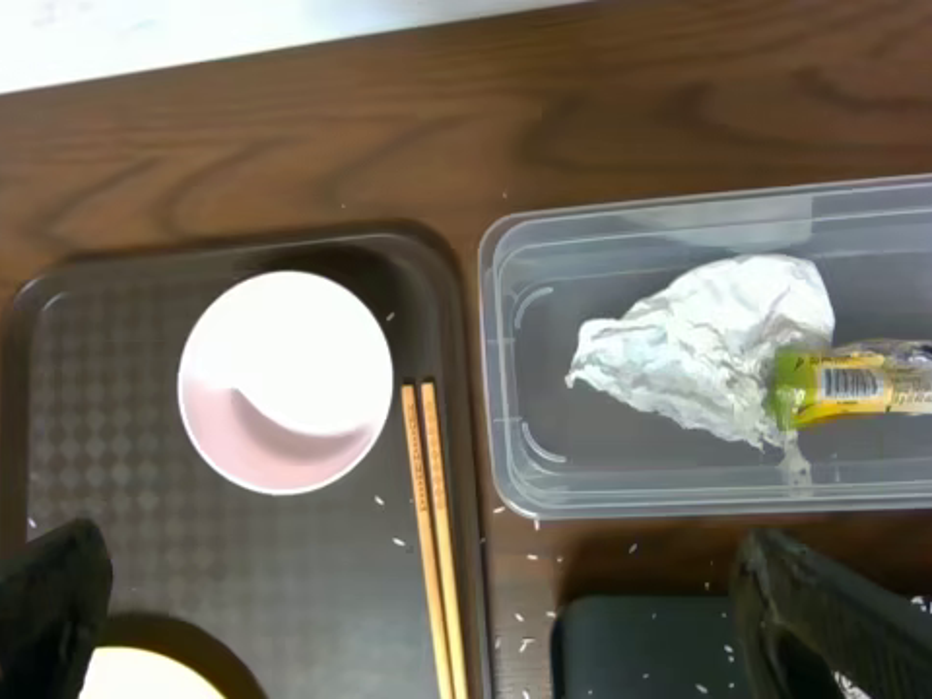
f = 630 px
the black tray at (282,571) sideways distance from gripper ... 3.1 in left
end effector approach offset of the black tray ... 8.4 in
